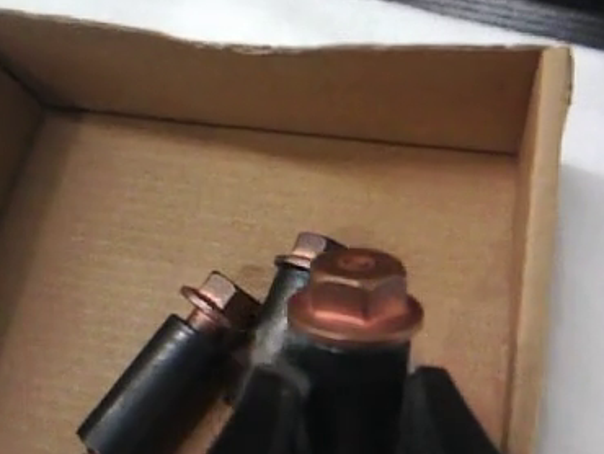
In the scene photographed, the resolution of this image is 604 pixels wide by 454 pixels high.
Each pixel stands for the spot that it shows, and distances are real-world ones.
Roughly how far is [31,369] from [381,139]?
0.356ft

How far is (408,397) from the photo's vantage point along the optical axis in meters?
0.112

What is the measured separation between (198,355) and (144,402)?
16mm

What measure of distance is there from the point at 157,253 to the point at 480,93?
9.4cm

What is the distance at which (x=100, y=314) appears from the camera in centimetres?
21.0

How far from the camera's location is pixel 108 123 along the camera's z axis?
0.234 meters

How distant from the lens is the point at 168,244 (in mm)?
214

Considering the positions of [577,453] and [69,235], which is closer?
[577,453]

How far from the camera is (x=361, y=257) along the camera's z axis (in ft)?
0.377

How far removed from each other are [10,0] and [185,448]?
155 millimetres

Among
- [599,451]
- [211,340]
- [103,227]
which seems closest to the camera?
[599,451]

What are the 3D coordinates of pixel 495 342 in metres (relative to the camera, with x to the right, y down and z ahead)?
(0.046, 0.027, 0.184)

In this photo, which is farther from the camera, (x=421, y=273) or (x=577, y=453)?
(x=421, y=273)

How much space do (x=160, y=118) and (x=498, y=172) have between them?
0.320 feet

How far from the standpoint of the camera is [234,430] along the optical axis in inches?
3.77

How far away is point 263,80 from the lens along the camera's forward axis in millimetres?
199

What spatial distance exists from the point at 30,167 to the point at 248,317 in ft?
0.264

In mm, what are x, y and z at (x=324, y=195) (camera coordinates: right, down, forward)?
(6, -9, 211)

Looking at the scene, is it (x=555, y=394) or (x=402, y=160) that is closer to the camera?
(x=555, y=394)

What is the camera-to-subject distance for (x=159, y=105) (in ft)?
0.733

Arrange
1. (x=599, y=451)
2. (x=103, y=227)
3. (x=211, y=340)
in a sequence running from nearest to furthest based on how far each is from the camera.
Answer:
(x=599, y=451) < (x=211, y=340) < (x=103, y=227)

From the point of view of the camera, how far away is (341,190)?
211 millimetres

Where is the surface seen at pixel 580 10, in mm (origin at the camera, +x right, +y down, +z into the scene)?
(79, -61, 220)
